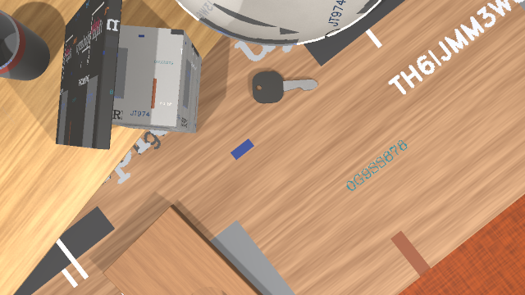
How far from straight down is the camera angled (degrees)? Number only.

1

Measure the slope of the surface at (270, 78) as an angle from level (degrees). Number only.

0

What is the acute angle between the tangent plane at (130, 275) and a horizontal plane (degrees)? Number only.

0

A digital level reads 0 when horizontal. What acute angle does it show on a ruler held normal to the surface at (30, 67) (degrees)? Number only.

4

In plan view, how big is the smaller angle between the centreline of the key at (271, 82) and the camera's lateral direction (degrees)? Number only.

3

